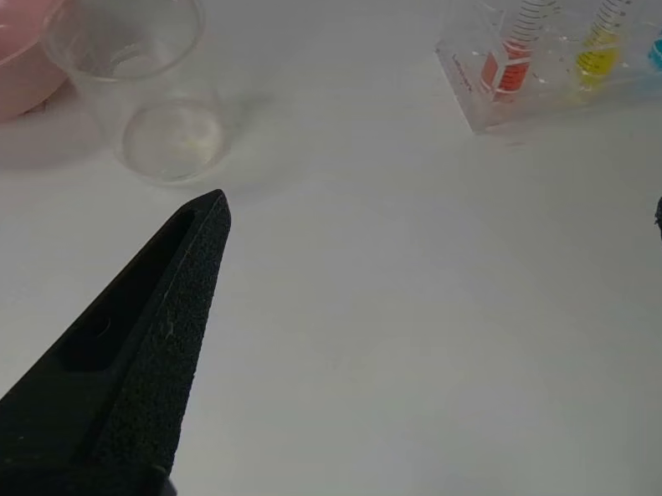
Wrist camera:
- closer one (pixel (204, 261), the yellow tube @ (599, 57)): pixel (204, 261)
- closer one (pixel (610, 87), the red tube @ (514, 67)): red tube @ (514, 67)
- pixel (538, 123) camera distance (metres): 0.40
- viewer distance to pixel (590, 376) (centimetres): 32
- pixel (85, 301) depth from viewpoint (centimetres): 34
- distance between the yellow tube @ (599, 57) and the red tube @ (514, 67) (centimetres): 7
